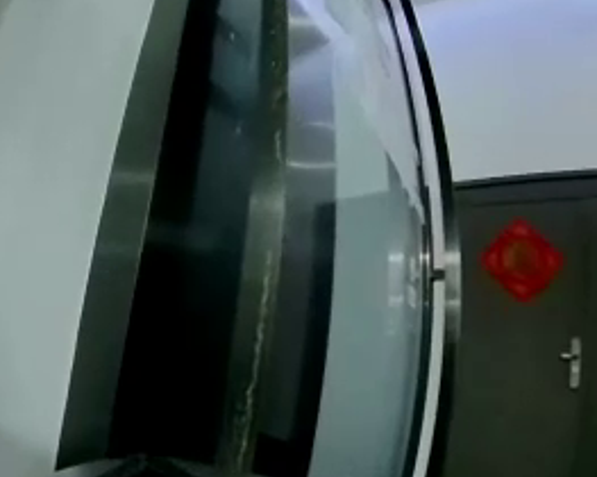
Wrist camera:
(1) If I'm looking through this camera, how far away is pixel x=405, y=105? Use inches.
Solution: Approximately 37.6 in.
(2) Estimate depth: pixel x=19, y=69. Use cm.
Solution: It's 23.3 cm away.
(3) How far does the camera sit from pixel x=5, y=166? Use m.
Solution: 0.215 m, roughly.
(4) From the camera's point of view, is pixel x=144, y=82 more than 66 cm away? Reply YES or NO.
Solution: NO
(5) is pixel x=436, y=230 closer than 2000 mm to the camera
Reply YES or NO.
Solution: YES
